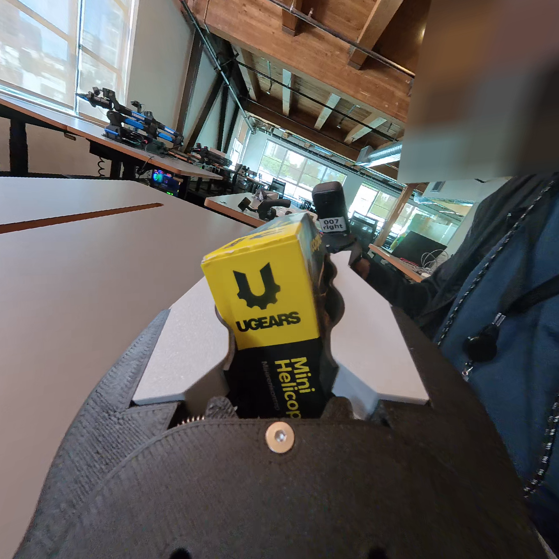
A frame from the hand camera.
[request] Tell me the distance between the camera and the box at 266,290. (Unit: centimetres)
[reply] 8.3
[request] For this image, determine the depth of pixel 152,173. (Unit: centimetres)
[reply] 329.0
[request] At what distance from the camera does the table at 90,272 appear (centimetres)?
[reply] 27.2
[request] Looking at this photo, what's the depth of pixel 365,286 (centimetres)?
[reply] 10.3
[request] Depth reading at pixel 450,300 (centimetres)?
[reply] 37.9
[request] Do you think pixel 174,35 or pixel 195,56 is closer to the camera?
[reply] pixel 174,35
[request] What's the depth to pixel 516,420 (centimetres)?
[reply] 24.9
